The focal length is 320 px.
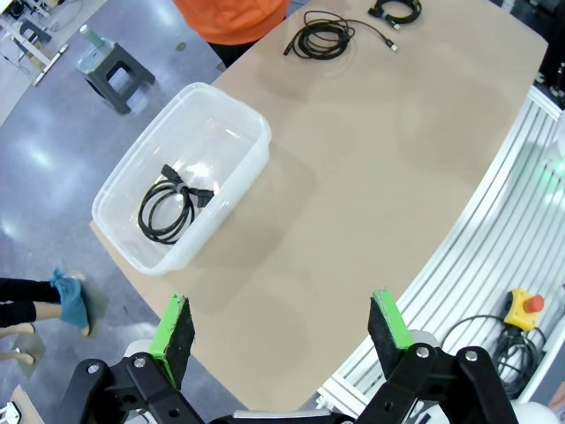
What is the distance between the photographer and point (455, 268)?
64.4cm

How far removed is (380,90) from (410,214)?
0.27 metres

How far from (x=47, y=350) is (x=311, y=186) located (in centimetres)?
208.1

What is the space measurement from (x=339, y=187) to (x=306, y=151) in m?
0.10

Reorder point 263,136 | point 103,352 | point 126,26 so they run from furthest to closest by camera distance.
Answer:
point 126,26 → point 103,352 → point 263,136

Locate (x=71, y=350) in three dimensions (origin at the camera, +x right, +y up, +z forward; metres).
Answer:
(-1.273, -0.804, 1.544)

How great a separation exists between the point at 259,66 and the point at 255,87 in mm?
64

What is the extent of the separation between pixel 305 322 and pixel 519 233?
0.57 m

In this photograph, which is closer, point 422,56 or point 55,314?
point 422,56

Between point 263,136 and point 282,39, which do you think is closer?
point 263,136

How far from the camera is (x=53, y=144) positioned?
1.97m

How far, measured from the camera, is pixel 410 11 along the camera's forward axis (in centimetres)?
66.3

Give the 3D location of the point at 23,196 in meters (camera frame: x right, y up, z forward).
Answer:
(-2.005, 0.171, 1.919)

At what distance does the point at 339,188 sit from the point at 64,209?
1973 millimetres

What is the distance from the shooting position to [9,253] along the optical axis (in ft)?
5.98

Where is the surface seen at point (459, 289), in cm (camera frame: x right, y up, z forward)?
(40.3, -15.9, 63.1)

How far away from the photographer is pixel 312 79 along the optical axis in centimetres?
65.2

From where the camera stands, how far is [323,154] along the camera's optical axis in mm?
605

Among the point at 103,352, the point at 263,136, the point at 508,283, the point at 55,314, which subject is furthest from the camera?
the point at 103,352

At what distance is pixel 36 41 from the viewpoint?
2316mm

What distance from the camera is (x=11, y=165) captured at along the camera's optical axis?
204.3 centimetres

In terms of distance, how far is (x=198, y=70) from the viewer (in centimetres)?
185.1

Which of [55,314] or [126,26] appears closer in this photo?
[55,314]
